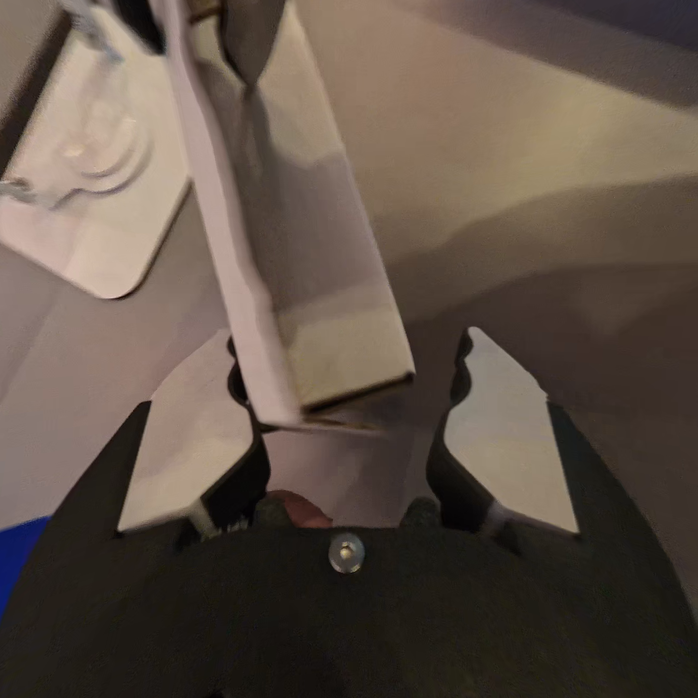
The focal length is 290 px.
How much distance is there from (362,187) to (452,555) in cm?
21.5

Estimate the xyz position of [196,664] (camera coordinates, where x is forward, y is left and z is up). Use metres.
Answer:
(0.038, 0.020, -0.041)

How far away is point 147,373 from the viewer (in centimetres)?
22.5

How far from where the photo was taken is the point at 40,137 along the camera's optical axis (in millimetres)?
252

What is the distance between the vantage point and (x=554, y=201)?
0.182m

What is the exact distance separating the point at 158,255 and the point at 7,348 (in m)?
0.161

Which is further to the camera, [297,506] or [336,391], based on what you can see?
[297,506]

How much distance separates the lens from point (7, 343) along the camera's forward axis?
250 millimetres

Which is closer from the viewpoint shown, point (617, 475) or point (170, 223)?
point (617, 475)

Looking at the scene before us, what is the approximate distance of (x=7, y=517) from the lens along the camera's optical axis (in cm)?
23.7

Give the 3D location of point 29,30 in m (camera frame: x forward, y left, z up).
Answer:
(0.270, 0.295, 0.294)

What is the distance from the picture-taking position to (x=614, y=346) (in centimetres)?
17.0

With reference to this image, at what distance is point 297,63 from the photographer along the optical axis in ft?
0.325

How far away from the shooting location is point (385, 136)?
205 millimetres

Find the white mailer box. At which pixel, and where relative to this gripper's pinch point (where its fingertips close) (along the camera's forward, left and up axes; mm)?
(302, 241), offset (-54, 14, 22)

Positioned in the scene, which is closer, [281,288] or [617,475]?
[281,288]

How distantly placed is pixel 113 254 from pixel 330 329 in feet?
0.806

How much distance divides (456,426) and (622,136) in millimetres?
228
